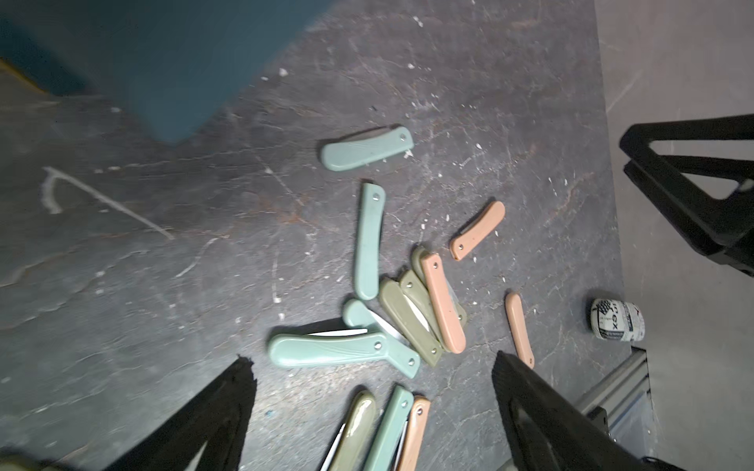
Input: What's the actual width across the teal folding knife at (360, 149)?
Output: 1.0 inches
